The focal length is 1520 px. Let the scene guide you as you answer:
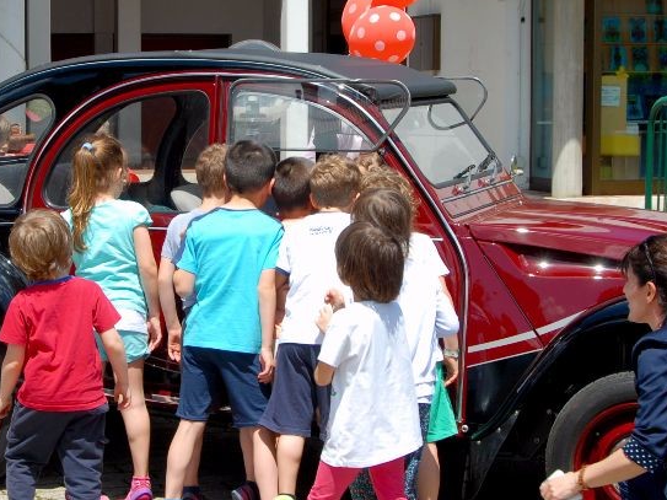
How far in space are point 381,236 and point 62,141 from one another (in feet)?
6.43

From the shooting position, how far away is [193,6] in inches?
1009

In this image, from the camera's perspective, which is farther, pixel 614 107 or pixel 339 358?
pixel 614 107

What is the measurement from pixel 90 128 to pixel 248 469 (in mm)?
1653

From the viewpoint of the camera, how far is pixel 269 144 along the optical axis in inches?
252

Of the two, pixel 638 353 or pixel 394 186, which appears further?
pixel 394 186

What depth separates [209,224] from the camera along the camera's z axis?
5950 millimetres

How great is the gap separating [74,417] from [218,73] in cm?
163

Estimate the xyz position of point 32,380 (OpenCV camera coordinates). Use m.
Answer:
(-1.13, 0.49, 5.67)

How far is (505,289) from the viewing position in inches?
235

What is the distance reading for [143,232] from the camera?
6.20 metres

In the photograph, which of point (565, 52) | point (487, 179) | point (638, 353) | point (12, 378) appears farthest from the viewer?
point (565, 52)

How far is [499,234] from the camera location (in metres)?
6.04

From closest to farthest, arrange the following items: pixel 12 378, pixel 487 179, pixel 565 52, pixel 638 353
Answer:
pixel 638 353
pixel 12 378
pixel 487 179
pixel 565 52

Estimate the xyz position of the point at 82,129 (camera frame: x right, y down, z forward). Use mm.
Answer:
(-1098, -527, 6588)

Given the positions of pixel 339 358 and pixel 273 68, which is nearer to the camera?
pixel 339 358

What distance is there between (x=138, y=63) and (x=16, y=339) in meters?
1.48

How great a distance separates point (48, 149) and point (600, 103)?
482 inches

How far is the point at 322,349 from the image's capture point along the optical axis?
5277 mm

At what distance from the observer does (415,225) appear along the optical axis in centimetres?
608

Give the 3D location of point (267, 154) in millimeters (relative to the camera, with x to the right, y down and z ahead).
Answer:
(-265, -382, 6036)

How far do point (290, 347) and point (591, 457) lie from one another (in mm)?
1215

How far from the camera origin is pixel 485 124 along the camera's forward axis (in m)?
19.5
